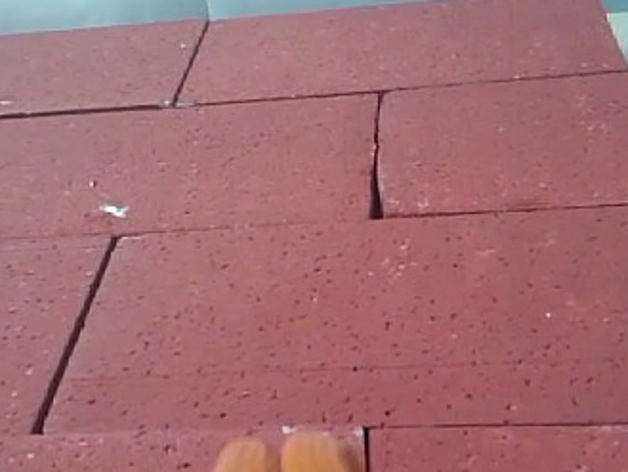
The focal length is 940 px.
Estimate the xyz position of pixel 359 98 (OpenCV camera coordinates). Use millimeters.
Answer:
(24, -72, 495)

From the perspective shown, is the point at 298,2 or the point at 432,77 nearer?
the point at 432,77

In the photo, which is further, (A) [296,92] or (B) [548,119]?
(A) [296,92]

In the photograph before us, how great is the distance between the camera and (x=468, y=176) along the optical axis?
421 mm

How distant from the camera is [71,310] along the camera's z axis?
373 millimetres

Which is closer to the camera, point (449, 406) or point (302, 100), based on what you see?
point (449, 406)

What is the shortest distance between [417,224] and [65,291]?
148 mm

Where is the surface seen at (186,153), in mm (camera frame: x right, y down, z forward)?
(-64, -41, 469)

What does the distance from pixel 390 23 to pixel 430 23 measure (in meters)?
0.02

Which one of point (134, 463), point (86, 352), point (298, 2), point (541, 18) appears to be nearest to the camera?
point (134, 463)

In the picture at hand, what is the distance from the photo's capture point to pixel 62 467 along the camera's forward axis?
30.3 cm

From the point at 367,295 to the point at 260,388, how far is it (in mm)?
61

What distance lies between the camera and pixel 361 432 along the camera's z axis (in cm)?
30.1

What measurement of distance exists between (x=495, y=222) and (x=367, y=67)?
167mm

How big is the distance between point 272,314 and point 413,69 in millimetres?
210

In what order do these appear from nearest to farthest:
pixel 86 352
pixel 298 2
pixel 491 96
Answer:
pixel 86 352 < pixel 491 96 < pixel 298 2

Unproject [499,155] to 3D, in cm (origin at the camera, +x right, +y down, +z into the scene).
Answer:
(8.4, -3.6, 43.2)

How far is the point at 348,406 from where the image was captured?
0.31 metres

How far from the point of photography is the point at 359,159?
444mm

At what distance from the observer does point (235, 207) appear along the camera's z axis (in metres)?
0.42

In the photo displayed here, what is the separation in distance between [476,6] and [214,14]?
0.775 ft

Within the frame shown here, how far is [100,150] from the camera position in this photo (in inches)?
19.01

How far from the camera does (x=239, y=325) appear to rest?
1.158 ft
